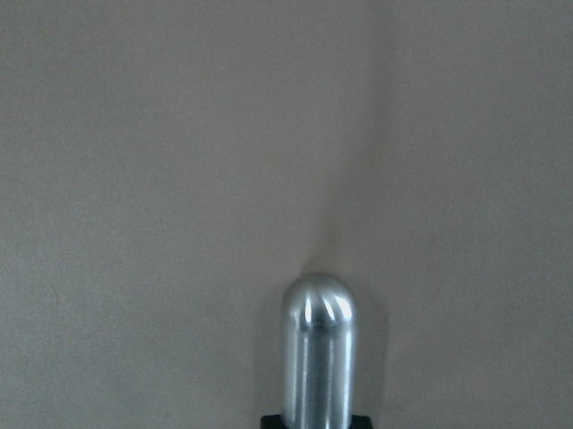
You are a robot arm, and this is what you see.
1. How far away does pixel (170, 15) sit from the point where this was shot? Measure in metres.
0.110 m.
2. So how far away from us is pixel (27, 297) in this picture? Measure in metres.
0.145 m.
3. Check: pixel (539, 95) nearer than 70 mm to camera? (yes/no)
No.
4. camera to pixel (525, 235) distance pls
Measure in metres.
0.133 m.
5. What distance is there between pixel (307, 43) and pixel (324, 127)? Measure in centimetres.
2.3 cm.
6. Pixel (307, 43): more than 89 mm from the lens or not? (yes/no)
Yes.
